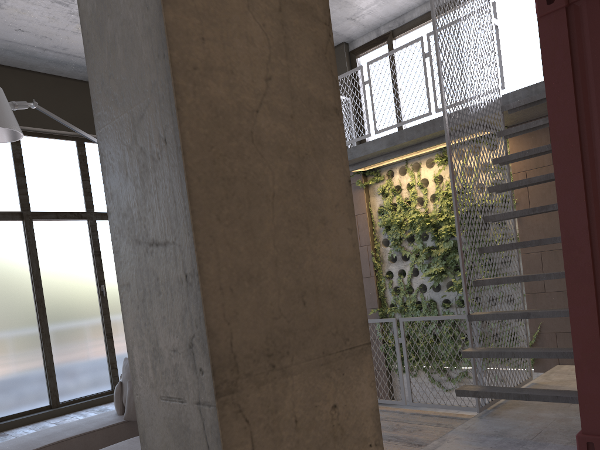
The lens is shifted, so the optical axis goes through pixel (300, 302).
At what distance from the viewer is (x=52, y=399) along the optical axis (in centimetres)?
767

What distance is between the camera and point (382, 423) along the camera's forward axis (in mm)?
5176

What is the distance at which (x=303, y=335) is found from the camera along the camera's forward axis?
3.95ft

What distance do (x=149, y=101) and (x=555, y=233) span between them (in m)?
6.12

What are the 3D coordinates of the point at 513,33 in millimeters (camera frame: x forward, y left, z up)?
(6398, -2660, 3346)

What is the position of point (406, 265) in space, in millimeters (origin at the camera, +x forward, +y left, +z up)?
(7813, -1626, 558)

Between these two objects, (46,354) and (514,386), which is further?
(46,354)

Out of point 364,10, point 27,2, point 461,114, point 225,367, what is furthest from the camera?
point 364,10

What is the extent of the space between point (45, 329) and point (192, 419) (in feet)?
24.6

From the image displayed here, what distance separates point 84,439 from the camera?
448 cm

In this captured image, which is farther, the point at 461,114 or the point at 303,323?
the point at 461,114

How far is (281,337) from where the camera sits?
1.15 metres

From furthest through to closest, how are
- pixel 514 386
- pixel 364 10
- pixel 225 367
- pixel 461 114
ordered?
1. pixel 364 10
2. pixel 514 386
3. pixel 461 114
4. pixel 225 367

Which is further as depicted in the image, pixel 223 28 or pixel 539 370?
pixel 539 370

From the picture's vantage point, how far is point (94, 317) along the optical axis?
27.1 feet

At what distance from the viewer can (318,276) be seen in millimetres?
1253

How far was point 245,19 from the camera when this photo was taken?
1.13 meters

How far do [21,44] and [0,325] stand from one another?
12.6ft

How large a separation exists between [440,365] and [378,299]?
4.70 feet

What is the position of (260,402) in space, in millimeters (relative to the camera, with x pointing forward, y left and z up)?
(1094, 84, -213)

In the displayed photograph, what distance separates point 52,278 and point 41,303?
0.43 m

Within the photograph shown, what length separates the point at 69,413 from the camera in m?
7.69

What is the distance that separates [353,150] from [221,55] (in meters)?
6.22
